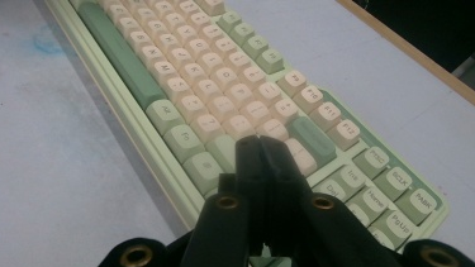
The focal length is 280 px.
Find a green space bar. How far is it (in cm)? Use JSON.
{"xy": [142, 85], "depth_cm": 18.2}
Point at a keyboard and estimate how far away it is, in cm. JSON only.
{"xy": [202, 87], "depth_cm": 19.3}
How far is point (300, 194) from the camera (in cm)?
7.9
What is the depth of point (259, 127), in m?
0.187
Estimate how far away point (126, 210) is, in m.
0.160
